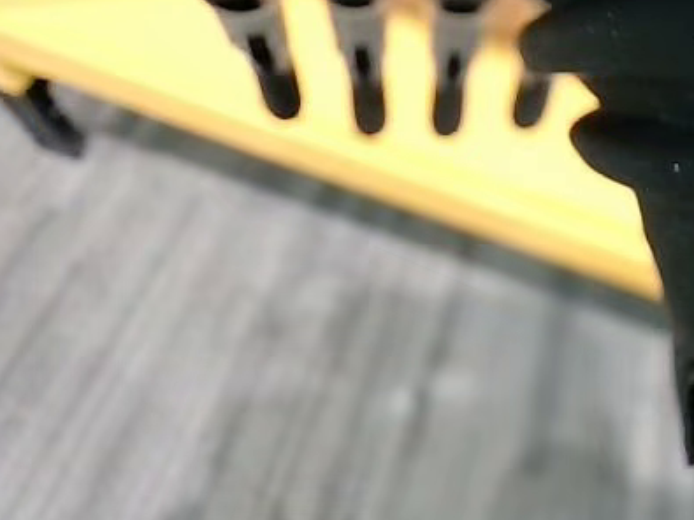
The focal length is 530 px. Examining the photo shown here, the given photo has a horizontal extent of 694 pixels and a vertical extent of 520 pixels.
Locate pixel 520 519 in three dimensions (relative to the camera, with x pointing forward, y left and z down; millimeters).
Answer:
(456, -149, 220)

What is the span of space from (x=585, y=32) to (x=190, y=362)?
494 mm

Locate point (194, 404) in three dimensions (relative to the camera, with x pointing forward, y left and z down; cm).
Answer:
(49.0, 13.4, 12.7)

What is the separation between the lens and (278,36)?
135mm

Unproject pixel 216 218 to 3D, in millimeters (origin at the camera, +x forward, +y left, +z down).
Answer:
(557, 133, -44)

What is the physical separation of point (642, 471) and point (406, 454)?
0.212 metres

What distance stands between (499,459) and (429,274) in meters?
0.181

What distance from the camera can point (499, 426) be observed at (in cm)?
48.2

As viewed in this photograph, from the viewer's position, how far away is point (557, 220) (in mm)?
358

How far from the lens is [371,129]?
17.7 cm

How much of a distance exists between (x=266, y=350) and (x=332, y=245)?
0.404 ft

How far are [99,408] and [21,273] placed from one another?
0.519 feet

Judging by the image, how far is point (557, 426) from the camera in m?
0.482

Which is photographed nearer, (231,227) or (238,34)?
(238,34)

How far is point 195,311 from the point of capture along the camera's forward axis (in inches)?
20.50

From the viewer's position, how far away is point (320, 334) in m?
0.512

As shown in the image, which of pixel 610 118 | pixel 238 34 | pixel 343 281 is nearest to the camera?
pixel 610 118

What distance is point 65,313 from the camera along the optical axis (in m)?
0.522

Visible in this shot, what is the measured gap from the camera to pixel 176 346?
0.509 metres

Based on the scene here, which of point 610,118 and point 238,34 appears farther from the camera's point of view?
point 238,34

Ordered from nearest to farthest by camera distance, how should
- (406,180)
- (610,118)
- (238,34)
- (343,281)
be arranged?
(610,118) → (238,34) → (406,180) → (343,281)

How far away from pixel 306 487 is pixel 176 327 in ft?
0.615

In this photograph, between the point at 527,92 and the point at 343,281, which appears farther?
the point at 343,281
